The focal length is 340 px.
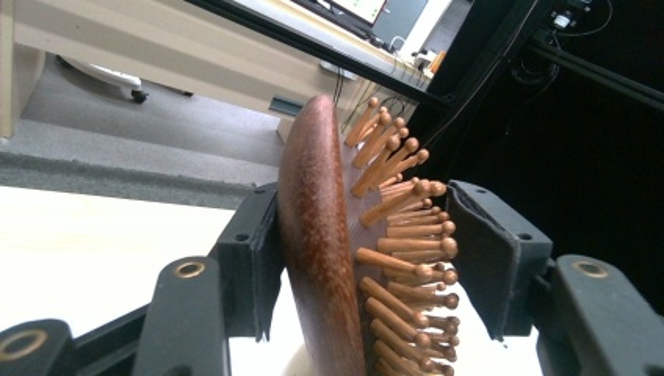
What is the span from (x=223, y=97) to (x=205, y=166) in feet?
1.06

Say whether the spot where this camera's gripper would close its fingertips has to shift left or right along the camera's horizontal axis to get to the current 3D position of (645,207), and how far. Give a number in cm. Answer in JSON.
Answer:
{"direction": "right", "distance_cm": 86.7}

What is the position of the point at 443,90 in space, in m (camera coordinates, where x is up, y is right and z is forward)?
(0.373, 0.423, 1.289)

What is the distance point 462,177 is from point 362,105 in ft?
1.78

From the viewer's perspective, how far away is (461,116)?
4.223 ft

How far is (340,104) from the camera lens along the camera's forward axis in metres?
1.48

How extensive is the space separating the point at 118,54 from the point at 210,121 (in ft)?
2.34

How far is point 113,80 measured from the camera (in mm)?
1500

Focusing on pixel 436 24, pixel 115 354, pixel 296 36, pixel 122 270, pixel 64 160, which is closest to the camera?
pixel 115 354

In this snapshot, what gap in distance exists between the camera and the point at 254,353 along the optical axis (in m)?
0.25

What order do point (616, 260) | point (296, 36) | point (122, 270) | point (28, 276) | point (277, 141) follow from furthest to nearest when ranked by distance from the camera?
point (277, 141) > point (616, 260) > point (296, 36) > point (122, 270) > point (28, 276)

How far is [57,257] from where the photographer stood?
0.772 ft

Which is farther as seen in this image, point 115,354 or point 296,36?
point 296,36

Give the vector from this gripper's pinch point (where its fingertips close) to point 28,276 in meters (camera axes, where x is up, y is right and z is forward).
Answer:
(-0.049, -0.205, 0.103)

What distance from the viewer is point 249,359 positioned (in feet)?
0.79

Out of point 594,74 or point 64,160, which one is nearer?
point 594,74

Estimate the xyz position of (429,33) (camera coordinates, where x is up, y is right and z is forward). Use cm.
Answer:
(199.7, 125.4, 437.2)

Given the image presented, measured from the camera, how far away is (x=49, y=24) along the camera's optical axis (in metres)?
0.96

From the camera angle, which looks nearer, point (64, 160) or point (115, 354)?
point (115, 354)

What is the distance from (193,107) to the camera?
1811mm

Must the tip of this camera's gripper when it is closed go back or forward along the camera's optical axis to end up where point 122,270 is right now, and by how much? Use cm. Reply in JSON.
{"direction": "forward", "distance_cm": 13.7}

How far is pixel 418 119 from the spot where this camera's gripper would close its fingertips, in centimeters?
130.7

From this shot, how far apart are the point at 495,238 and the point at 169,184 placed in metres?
1.35

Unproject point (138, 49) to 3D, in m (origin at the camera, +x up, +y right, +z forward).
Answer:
(0.446, -0.623, 1.083)

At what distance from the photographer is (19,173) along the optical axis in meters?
1.00

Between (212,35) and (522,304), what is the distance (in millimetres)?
1261

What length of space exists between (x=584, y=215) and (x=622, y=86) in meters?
0.39
